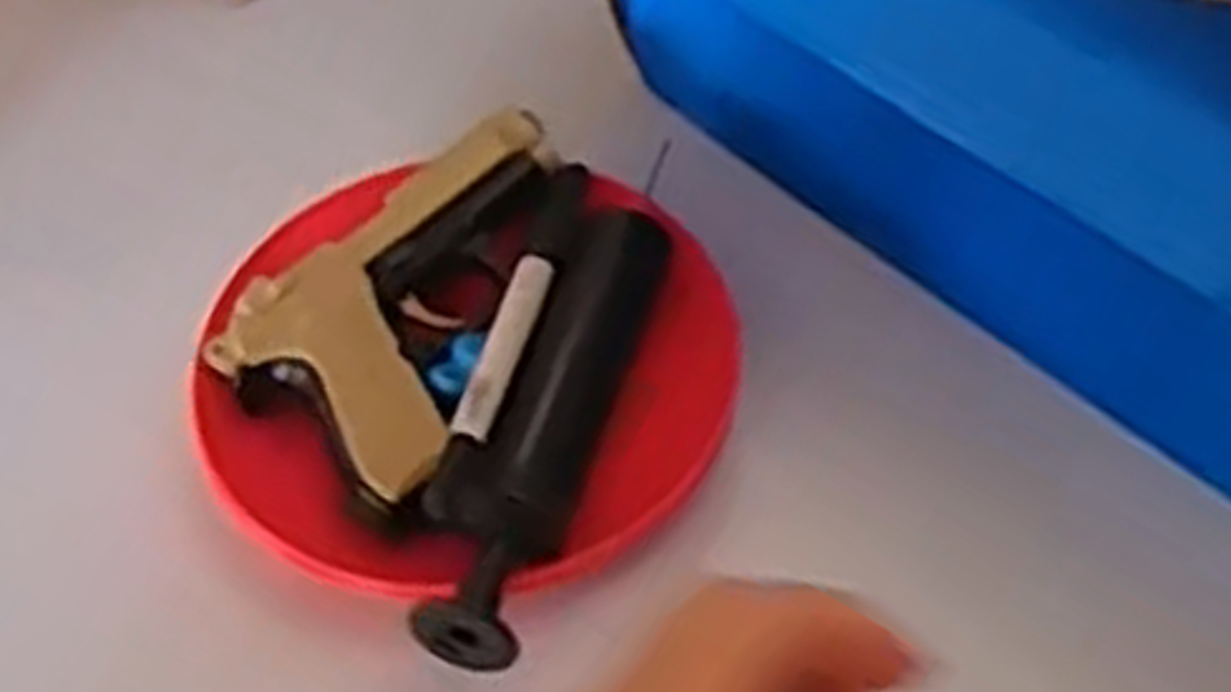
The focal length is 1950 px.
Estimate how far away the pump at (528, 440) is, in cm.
51.0
